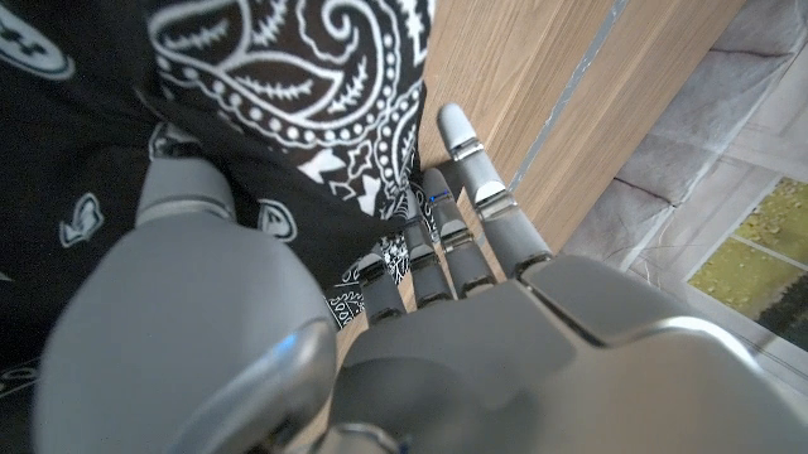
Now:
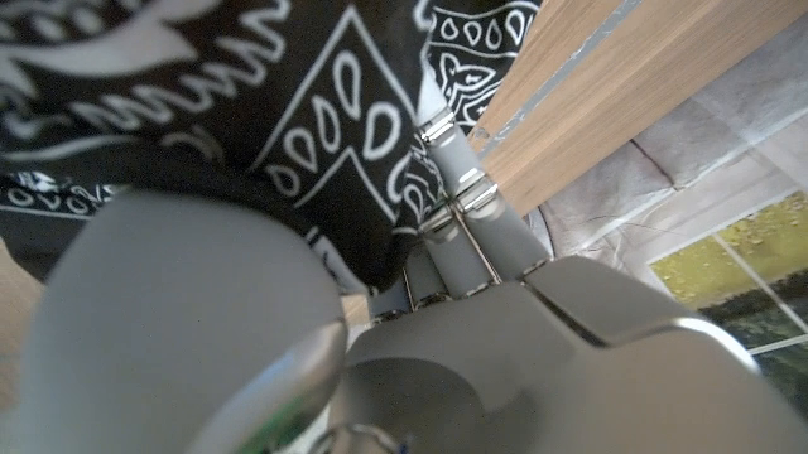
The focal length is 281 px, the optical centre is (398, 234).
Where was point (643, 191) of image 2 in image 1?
[646, 216]
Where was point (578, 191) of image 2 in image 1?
[586, 233]
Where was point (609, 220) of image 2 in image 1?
[627, 250]
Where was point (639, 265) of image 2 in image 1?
[677, 285]
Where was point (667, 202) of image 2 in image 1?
[673, 219]
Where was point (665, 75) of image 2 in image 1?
[621, 121]
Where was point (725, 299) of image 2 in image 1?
[781, 294]
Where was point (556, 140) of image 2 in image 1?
[552, 193]
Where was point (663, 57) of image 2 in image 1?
[613, 109]
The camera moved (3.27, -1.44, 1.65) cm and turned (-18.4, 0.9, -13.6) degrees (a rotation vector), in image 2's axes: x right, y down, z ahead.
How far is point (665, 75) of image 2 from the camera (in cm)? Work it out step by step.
Match in image 1: (621, 121)
Lens distortion: small, but non-square pixels can throw off triangulation
Estimated depth: about 30.9 cm
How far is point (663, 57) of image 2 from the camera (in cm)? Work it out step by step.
Match in image 1: (613, 109)
Lens distortion: small, but non-square pixels can throw off triangulation
Estimated depth: about 28.0 cm
